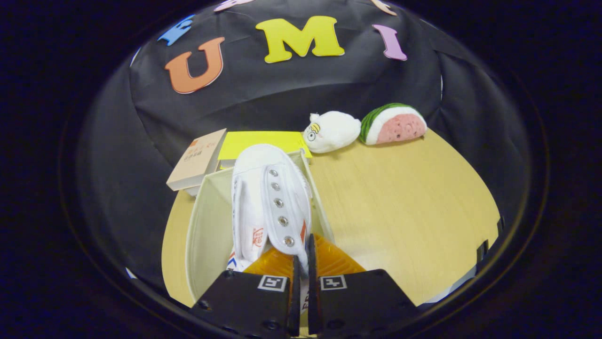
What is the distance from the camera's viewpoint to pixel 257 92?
1.738 ft

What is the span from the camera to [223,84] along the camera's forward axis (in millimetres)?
460

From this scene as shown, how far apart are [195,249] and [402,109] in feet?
2.22

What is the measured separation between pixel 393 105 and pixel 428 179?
0.32 m

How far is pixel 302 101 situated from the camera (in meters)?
0.60

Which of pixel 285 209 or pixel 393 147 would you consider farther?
pixel 393 147

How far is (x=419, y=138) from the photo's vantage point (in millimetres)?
483

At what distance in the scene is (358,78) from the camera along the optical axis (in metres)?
0.53

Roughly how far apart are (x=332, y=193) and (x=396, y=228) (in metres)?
0.18

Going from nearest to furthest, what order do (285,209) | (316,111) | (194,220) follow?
1. (285,209)
2. (194,220)
3. (316,111)

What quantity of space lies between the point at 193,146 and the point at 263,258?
0.55 metres

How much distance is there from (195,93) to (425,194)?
94.3cm

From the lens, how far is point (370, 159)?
0.43 metres

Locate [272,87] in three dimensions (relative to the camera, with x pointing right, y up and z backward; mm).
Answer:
(-139, 413, -529)

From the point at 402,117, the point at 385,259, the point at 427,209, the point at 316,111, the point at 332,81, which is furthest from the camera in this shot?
the point at 316,111

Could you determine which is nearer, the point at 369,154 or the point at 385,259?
the point at 385,259

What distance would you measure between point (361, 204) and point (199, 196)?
32.6 cm

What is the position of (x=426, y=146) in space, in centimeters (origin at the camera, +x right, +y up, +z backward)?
(47.2, 12.0, -44.1)

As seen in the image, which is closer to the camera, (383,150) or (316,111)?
(383,150)

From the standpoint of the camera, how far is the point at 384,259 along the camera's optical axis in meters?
0.21

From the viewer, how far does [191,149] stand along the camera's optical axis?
1.384ft

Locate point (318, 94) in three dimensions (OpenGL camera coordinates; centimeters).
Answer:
(5.6, 40.0, -58.7)

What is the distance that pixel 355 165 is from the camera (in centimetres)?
42.2
